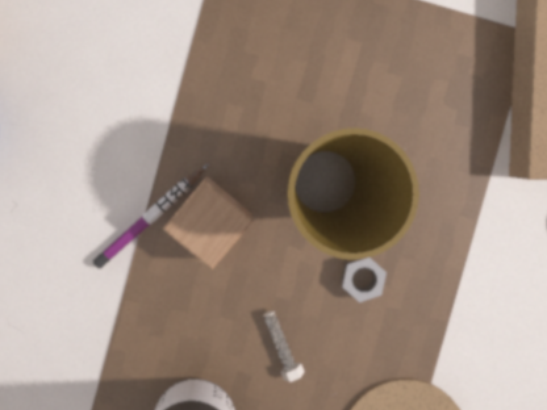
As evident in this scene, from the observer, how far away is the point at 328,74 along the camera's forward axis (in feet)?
1.36

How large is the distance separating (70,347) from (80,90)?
0.555 ft

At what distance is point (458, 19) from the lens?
1.370ft

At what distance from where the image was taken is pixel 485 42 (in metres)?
0.42

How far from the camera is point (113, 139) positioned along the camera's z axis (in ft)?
1.36

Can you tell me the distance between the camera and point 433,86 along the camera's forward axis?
421mm

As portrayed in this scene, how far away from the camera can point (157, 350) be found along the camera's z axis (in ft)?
1.40

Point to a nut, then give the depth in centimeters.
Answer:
(368, 289), 42.2 centimeters

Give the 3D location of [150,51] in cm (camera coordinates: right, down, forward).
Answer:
(-8.0, -10.0, 40.9)

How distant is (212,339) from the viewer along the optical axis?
1.405ft

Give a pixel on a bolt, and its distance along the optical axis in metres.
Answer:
(283, 348), 0.422 metres

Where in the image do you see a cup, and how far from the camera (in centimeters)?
(353,193), 41.9 centimeters

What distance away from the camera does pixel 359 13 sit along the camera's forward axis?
0.41 m

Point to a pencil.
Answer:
(146, 218)

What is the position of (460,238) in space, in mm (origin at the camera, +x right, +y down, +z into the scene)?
(125, 22, 432)

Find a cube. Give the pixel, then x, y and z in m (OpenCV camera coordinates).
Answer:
(209, 222), at (-0.038, 0.010, 0.382)
